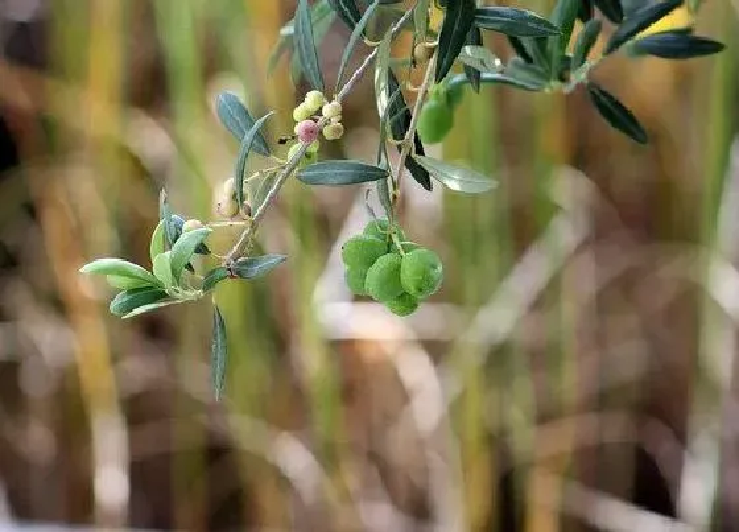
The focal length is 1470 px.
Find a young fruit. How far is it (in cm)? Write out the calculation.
Location: (421, 272)
Endpoints: (420, 299), (422, 248)
Span in the image = sqrt((422 - 420)^2 + (299 - 248)^2) = 51 px
Physical span: about 1.5 cm
Distance = focal length * physical span / span in the image = 1470 * 1.5 / 51 = 43.2 cm
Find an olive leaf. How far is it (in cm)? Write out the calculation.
Location: (246, 156)
Endpoints: (239, 207), (269, 111)
Span in the image = sqrt((269 - 239)^2 + (207 - 111)^2) = 101 px
Physical span: about 3.2 cm
Distance = focal length * physical span / span in the image = 1470 * 3.2 / 101 = 46.6 cm
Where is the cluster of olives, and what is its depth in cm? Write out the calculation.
Location: (391, 267)
Endpoints: (346, 242), (434, 292)
Span in the image = sqrt((434 - 346)^2 + (292 - 242)^2) = 101 px
Physical span: about 3.1 cm
Distance = focal length * physical span / span in the image = 1470 * 3.1 / 101 = 45.1 cm
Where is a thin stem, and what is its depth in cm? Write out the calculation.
Location: (415, 122)
Endpoints: (393, 202), (434, 52)
Span in the image = sqrt((434 - 393)^2 + (202 - 52)^2) = 156 px
Physical span: about 4.9 cm
Distance = focal length * physical span / span in the image = 1470 * 4.9 / 156 = 46.2 cm
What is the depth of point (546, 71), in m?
0.56
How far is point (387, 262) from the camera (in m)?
0.45
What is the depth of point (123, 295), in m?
0.46
